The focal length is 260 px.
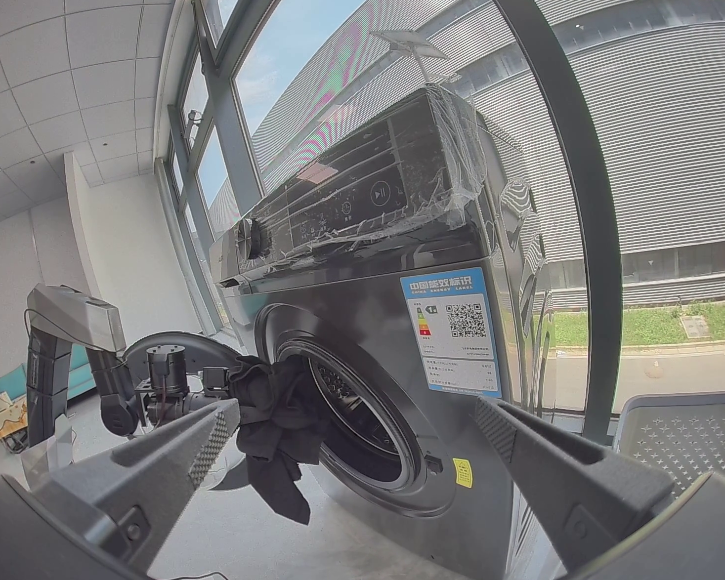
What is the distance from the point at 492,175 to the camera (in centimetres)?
18.7

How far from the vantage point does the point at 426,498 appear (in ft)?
1.069

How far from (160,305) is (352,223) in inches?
179.53

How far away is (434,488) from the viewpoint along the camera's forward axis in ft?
0.993

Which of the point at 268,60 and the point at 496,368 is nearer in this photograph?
the point at 496,368

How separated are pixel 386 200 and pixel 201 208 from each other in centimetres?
321.8

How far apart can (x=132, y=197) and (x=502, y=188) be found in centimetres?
515.4

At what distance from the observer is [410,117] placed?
150 mm

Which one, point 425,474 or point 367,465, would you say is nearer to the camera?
point 425,474

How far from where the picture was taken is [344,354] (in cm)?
31.9

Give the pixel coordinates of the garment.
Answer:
(280,434)

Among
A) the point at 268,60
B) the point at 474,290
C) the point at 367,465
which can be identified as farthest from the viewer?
the point at 268,60

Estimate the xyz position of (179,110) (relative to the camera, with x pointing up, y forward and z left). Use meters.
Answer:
(2.245, 2.334, 2.329)

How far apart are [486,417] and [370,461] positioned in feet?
1.608

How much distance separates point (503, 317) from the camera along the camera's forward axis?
17.3 cm

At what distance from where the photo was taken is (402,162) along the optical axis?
0.162m

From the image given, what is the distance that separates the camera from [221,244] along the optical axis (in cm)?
47.4

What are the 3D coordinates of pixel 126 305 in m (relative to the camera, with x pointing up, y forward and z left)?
(-0.289, 3.053, 3.631)
